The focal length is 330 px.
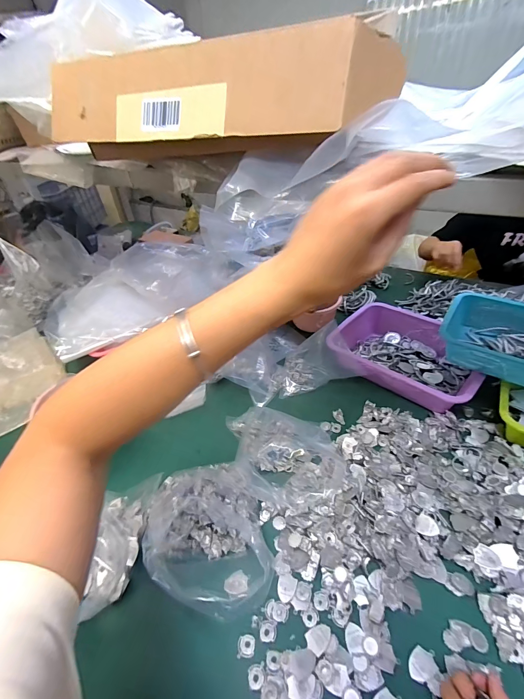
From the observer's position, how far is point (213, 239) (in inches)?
35.07

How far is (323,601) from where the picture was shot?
0.430m

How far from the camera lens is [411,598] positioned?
422mm

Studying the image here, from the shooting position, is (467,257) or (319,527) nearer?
(319,527)

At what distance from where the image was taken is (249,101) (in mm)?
310

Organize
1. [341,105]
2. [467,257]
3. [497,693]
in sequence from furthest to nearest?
[467,257]
[497,693]
[341,105]

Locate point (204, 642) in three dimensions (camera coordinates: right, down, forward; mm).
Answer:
(-73, 370, 414)

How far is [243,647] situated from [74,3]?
95.9cm

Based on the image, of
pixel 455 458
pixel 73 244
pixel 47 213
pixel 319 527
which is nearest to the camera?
pixel 319 527

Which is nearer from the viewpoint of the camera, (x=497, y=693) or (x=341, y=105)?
(x=341, y=105)

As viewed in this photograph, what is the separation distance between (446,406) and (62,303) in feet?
3.151

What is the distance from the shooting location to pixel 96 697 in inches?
15.33

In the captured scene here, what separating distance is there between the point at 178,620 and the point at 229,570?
0.277 feet

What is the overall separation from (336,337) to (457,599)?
478 millimetres

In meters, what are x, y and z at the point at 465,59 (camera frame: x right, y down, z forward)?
(0.210, -0.299, 0.338)

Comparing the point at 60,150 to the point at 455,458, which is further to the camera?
the point at 455,458

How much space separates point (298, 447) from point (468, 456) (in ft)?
0.951

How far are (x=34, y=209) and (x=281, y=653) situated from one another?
151.5 centimetres

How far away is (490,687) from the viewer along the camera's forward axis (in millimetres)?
312

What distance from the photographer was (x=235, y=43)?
30.1 centimetres

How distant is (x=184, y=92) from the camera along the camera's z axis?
0.328 metres

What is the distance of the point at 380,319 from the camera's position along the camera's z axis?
2.801ft

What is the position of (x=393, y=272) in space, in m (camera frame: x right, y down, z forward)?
(0.438, -0.255, 1.089)
